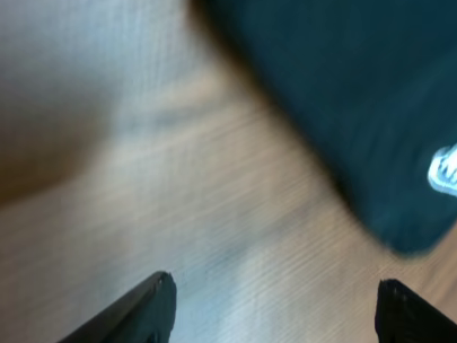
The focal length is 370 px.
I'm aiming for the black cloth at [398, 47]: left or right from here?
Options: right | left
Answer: right
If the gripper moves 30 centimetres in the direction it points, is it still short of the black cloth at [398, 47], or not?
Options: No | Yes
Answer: No
